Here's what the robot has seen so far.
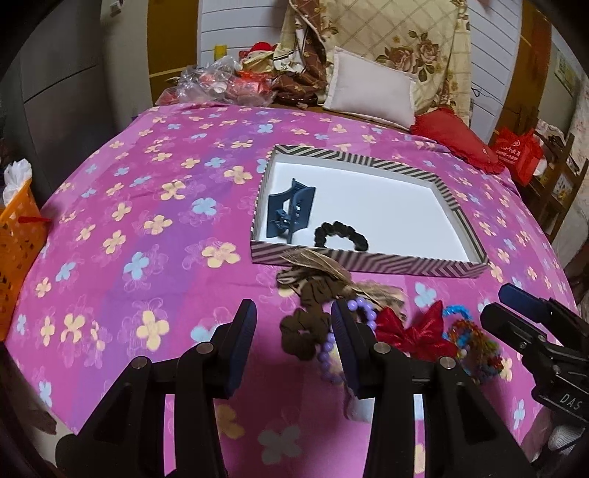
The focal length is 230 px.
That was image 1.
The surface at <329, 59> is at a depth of 0.75 m.
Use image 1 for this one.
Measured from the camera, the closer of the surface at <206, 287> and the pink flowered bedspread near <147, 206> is the surface at <206, 287>.
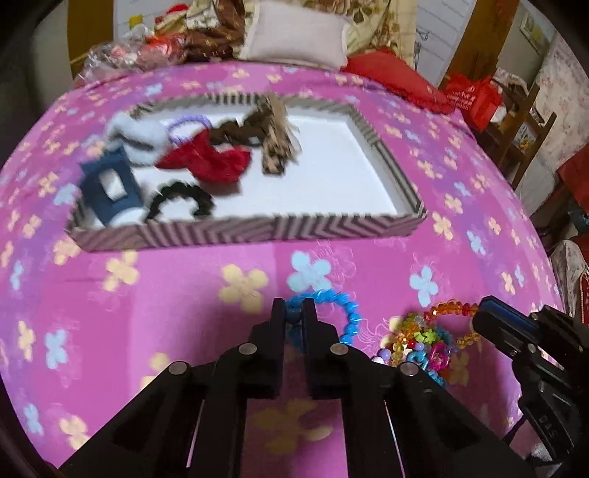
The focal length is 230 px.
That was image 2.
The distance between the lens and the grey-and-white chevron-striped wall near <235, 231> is 0.16 m.
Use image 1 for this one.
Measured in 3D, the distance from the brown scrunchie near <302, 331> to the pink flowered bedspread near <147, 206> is 0.29 m.
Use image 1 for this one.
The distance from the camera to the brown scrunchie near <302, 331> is 0.19 m.
